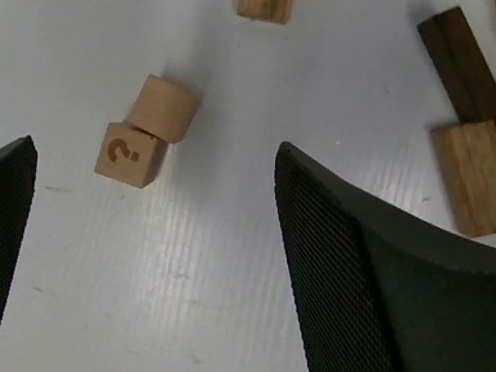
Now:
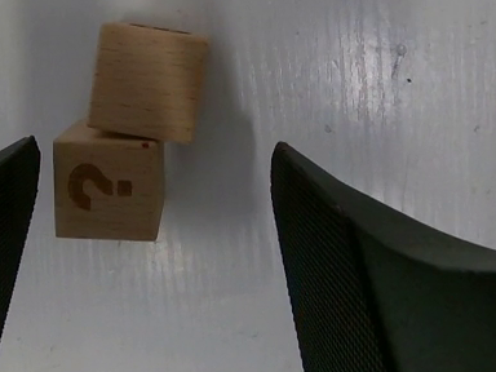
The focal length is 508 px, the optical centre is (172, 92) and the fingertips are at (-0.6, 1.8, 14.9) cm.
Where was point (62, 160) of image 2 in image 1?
[109, 133]
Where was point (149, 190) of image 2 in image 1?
[147, 161]
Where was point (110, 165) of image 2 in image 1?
[131, 143]
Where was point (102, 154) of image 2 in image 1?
[129, 136]
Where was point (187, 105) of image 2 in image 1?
[179, 125]
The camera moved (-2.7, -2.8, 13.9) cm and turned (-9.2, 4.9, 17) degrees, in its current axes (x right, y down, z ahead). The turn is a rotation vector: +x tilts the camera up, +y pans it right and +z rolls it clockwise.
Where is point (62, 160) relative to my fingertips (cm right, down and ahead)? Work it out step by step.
In image 1: (109, 133)
Lens distortion: small
With the camera's turn undone = (109, 133) rotated by (9.2, -4.9, -17) degrees = (68, 76)
Disparity in y = 76 - 160 = -84 px
Pixels from centre = 76 - 92 = -16 px
Depth = (focal length × move down - pixels from centre × move ahead) / disparity = (508 × (-2.8) - (-16) × 13.9) / (-84) = (-1422.4 - (-222.4)) / (-84) = -1200 / (-84) = 14.3 cm
Right of the camera = (x - centre x) × depth / focal length = (62 - 172) × 14.3 / 508 = -3.1 cm
Down from the camera = (y - centre y) × depth / focal length = (160 - 92) × 14.3 / 508 = 1.9 cm
From the fingertips = (right, down, depth) - fingertips = (-3.1, 1.9, 14.3) - (-0.6, 1.8, 14.9) = (-2.5, 0.1, -0.6) cm
Is that point where the fingertips would close? maybe
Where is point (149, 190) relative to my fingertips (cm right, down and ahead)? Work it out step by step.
In image 1: (147, 161)
Lens distortion: small
With the camera's turn undone = (147, 161) rotated by (9.2, -4.9, -17) degrees = (113, 91)
Disparity in y = 91 - 190 = -99 px
Pixels from centre = 91 - 92 = -1 px
Depth = (focal length × move down - pixels from centre × move ahead) / disparity = (508 × (-2.8) - (-1) × 13.9) / (-99) = (-1422.4 - (-13.9)) / (-99) = -1408.5 / (-99) = 14.2 cm
Right of the camera = (x - centre x) × depth / focal length = (149 - 172) × 14.2 / 508 = -0.6 cm
Down from the camera = (y - centre y) × depth / focal length = (190 - 92) × 14.2 / 508 = 2.7 cm
From the fingertips = (right, down, depth) - fingertips = (-0.6, 2.7, 14.2) - (-0.6, 1.8, 14.9) = (0.0, 0.9, -0.7) cm
Is that point where the fingertips would close? yes
